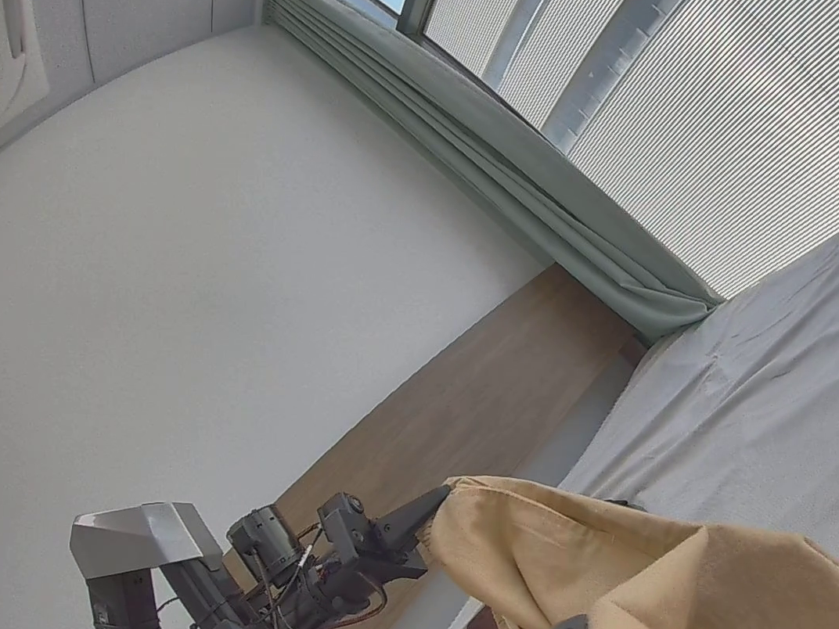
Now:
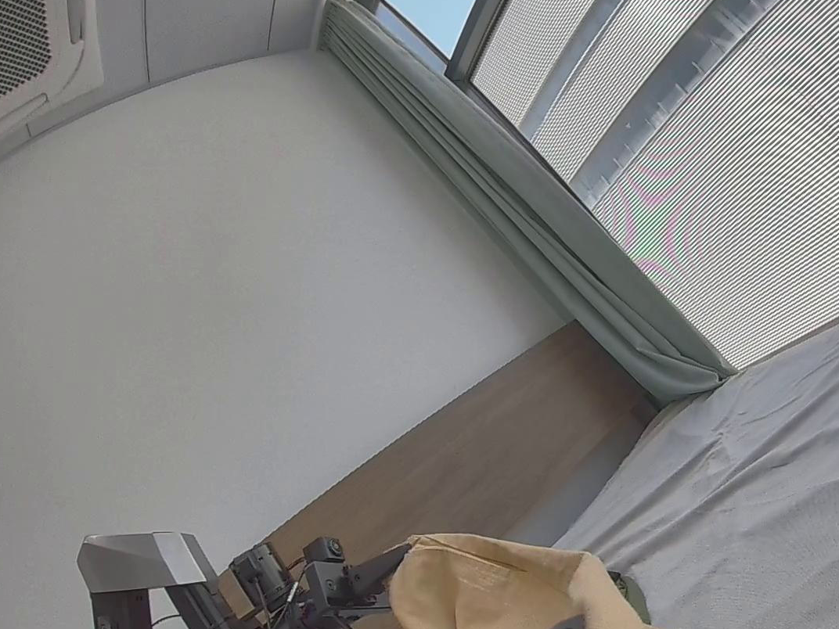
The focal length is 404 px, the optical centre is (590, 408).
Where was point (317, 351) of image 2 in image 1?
[293, 320]
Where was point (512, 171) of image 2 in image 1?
[475, 117]
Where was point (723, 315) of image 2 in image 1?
[706, 243]
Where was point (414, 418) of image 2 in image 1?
[400, 376]
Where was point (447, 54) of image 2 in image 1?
[396, 10]
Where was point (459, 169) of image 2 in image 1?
[421, 122]
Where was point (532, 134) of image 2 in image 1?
[496, 84]
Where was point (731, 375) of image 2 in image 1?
[719, 304]
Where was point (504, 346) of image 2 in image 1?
[485, 296]
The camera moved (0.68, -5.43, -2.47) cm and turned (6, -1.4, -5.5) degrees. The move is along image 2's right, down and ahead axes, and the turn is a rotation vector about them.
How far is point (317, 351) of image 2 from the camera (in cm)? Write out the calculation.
Match in image 1: (293, 320)
Lens distortion: too large to triangulate
Depth by eye: about 101.6 cm
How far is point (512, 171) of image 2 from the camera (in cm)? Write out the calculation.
Match in image 1: (475, 117)
Lens distortion: too large to triangulate
Depth by eye: about 126.0 cm
